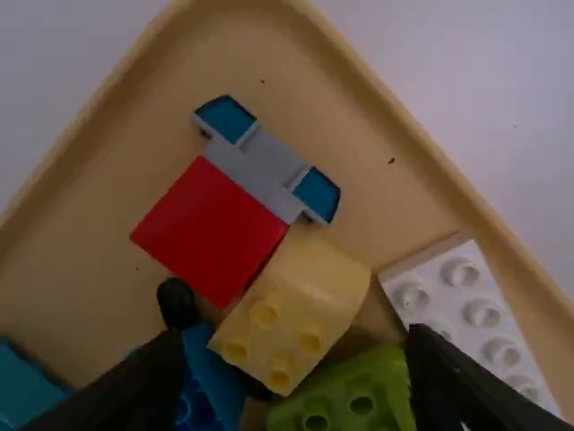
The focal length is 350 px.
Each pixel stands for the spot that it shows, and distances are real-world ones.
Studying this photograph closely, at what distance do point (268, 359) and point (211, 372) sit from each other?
0.018m

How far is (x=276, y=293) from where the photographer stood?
0.342 ft

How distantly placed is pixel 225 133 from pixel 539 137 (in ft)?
0.315

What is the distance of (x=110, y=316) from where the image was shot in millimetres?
134

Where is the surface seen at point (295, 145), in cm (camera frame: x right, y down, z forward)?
(0.0, -2.3, 11.2)

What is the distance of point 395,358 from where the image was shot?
10.8 centimetres

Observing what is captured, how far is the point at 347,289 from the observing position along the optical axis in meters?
0.107

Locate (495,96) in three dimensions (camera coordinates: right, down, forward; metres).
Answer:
(0.061, -0.037, 0.106)

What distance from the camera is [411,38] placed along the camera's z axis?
0.103m

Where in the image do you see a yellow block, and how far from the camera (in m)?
(300,300), 0.105 m

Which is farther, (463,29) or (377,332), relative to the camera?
(377,332)

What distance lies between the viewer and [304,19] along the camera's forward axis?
10.1 centimetres

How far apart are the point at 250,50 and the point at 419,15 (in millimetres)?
51

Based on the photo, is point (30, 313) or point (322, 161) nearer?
point (322, 161)

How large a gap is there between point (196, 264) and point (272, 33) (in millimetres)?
70

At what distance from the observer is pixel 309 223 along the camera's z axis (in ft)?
0.370

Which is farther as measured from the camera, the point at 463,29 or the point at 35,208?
the point at 35,208

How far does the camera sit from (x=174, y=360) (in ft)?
0.284
